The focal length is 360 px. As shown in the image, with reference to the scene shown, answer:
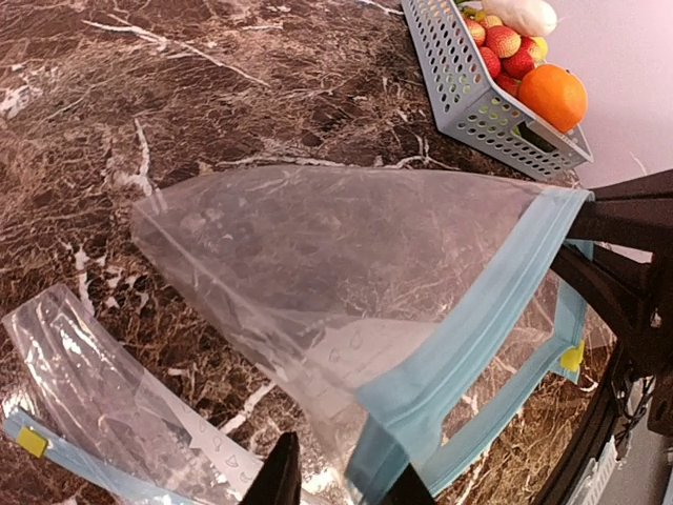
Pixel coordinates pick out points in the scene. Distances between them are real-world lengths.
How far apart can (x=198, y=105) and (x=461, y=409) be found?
0.285 m

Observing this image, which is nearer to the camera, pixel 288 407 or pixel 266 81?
pixel 288 407

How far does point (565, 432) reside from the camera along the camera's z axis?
28.4 centimetres

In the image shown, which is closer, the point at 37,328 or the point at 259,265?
the point at 37,328

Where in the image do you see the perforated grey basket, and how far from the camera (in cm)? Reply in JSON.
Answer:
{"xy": [464, 100], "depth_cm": 29.4}

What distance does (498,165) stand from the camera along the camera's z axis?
37.3 centimetres

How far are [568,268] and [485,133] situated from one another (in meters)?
0.255

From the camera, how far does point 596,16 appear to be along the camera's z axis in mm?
419

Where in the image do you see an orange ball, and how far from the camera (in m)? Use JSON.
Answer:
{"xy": [551, 97], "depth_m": 0.283}

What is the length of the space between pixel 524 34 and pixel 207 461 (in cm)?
47.7

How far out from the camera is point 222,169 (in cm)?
21.6

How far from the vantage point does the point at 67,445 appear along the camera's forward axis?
124mm

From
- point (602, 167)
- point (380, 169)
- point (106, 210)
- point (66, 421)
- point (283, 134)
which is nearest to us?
point (66, 421)

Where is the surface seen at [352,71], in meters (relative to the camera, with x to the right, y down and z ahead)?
(0.024, -0.173, 0.311)

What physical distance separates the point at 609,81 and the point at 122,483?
80.2cm

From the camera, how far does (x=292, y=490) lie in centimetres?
7.7

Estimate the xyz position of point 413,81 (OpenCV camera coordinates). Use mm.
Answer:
(93, -186, 353)

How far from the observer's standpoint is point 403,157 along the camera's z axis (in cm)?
29.7

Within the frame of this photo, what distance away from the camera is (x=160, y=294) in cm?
17.5
